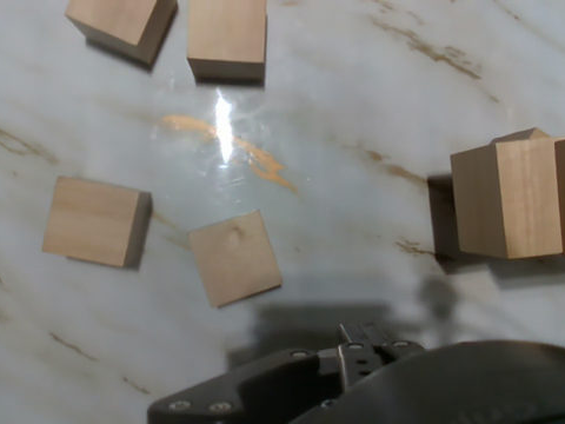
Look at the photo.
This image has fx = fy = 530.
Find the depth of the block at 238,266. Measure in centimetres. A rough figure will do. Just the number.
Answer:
34
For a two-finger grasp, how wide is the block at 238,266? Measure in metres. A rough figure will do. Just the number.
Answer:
0.05
